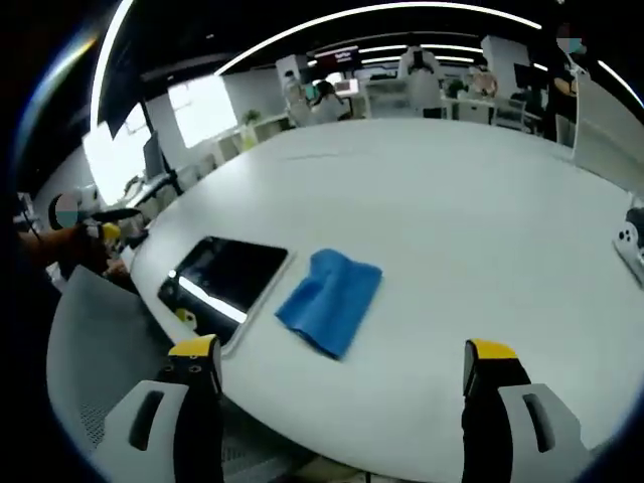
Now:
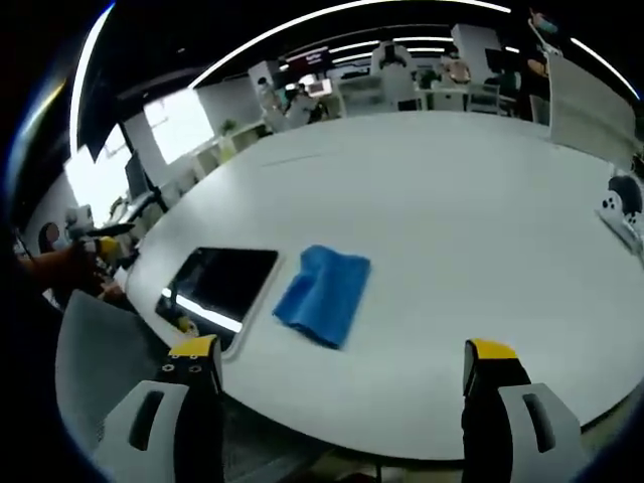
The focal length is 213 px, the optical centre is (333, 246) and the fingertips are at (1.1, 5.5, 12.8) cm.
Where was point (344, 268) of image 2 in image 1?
[354, 276]
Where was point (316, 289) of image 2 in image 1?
[323, 295]
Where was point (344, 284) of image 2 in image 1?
[352, 292]
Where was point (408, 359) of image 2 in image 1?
[409, 378]
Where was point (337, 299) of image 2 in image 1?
[344, 308]
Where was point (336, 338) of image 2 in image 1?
[338, 348]
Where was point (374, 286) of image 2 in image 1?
[383, 297]
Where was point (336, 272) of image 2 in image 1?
[345, 279]
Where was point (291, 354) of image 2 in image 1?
[291, 358]
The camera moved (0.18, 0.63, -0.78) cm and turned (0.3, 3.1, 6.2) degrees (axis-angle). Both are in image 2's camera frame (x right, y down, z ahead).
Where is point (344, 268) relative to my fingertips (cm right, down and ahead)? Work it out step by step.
In image 1: (354, 276)
Lens distortion: small
With the camera's turn undone = (354, 276) rotated by (-0.3, -3.1, -6.2) degrees = (346, 275)
Parallax in y = 275 - 268 = 7 px, too small to triangulate
Estimated depth ~ 22.2 cm
Right of the camera = (x - centre x) * depth / focal length = (344 - 333) * 22.2 / 213 = 1.1 cm
Down from the camera = (y - centre y) * depth / focal length = (268 - 246) * 22.2 / 213 = 2.3 cm
From the fingertips = (right, down, depth) - fingertips = (1.1, 2.3, 22.2) - (1.1, 5.5, 12.8) = (0.0, -3.2, 9.4) cm
Is that point where the fingertips would close? no
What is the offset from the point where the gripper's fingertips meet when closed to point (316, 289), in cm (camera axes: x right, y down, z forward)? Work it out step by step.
In image 1: (323, 295)
Lens distortion: small
With the camera's turn undone = (323, 295) rotated by (-0.3, -3.1, -6.2) degrees = (317, 298)
Parallax in y = 298 - 289 = 9 px, too small to triangulate
Estimated depth ~ 19.8 cm
Right of the camera = (x - centre x) * depth / focal length = (316 - 333) * 19.8 / 213 = -1.6 cm
Down from the camera = (y - centre y) * depth / focal length = (289 - 246) * 19.8 / 213 = 4.0 cm
From the fingertips = (right, down, depth) - fingertips = (-1.6, 4.0, 19.8) - (1.1, 5.5, 12.8) = (-2.7, -1.5, 7.0) cm
Is that point where the fingertips would close? no
